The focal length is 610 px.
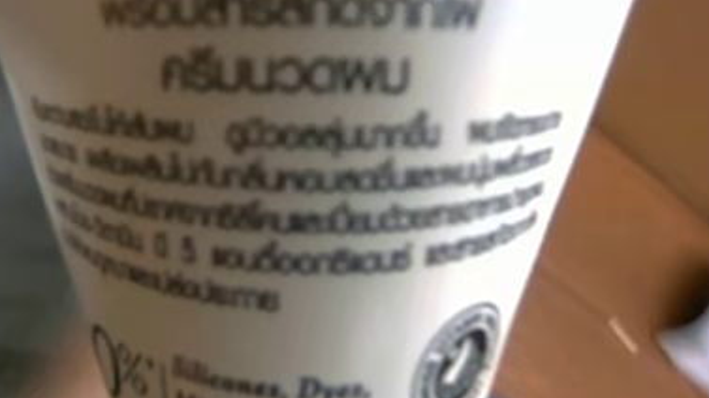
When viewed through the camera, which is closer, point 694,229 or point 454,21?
point 454,21

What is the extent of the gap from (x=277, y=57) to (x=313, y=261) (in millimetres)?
18

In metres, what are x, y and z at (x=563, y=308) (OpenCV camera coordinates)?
(0.195, 0.104, 0.598)

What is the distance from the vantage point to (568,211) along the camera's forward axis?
627 mm

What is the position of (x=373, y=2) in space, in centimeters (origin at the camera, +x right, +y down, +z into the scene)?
(0.1, -1.6, 4.9)

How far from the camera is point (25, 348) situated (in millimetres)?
414

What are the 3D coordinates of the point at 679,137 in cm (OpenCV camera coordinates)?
(31.4, -5.9, 62.9)

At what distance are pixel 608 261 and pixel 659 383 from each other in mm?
126

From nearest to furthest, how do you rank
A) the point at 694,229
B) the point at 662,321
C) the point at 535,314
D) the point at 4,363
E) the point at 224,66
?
the point at 224,66 < the point at 4,363 < the point at 535,314 < the point at 662,321 < the point at 694,229

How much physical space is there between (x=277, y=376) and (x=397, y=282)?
15mm

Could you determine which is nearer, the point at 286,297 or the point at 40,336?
the point at 286,297

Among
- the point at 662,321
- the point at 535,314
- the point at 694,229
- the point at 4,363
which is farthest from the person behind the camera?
the point at 694,229

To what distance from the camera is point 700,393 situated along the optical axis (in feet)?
2.10

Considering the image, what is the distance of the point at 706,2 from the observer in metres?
0.51

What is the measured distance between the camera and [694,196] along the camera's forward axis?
68.1cm

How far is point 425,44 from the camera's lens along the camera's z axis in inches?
2.01

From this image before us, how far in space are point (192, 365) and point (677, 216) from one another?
2.339ft

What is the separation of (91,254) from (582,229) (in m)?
0.62

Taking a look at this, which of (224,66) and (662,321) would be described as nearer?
(224,66)

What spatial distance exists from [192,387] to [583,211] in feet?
2.04

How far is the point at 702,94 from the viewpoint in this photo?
0.58 meters

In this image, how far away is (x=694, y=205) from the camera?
0.69 meters

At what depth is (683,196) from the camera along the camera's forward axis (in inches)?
27.09
